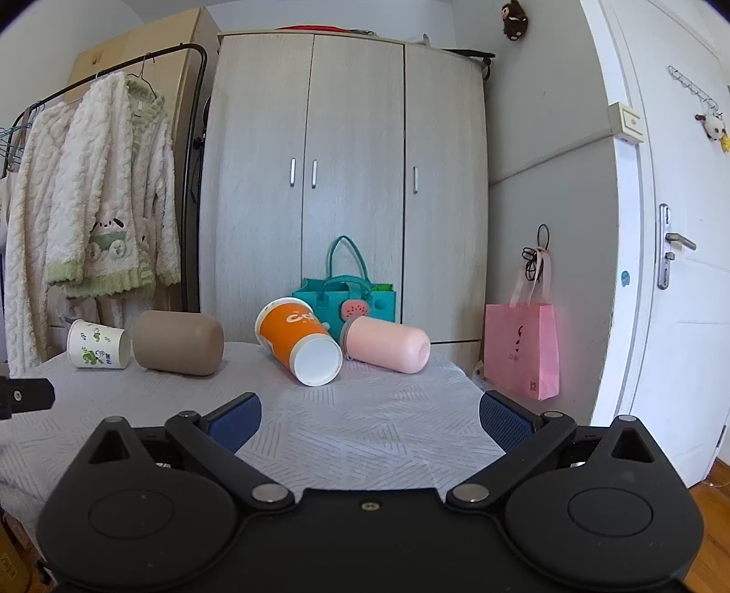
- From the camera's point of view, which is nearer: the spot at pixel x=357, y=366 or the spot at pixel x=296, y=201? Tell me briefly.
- It looks like the spot at pixel x=357, y=366 is nearer.
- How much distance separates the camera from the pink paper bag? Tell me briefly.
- It's about 90 cm away.
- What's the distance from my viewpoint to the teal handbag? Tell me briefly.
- Roughly 93 cm from the viewpoint.
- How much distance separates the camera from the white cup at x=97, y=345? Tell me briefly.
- 33 cm.
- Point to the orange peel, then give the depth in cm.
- No orange peel in view, so I can't say.
